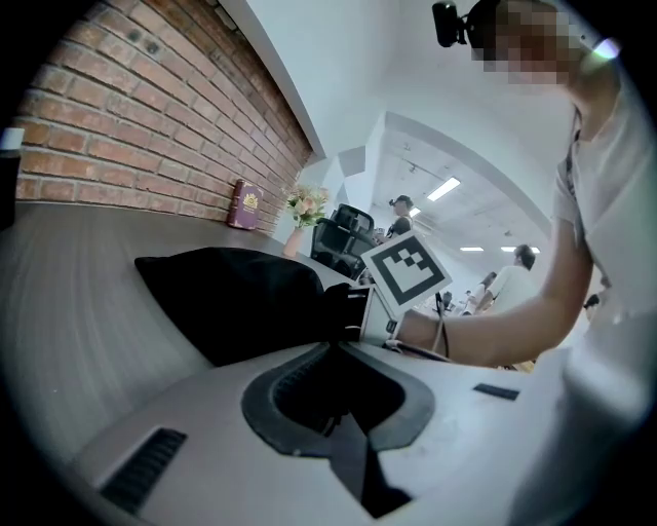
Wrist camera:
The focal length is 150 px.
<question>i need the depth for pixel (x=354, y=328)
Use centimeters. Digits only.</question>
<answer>13.6</answer>
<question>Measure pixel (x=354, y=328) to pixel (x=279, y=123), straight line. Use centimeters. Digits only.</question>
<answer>97.5</answer>
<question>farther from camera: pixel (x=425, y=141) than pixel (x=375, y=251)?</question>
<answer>yes</answer>
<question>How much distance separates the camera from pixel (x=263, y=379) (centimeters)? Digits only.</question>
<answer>6.1</answer>
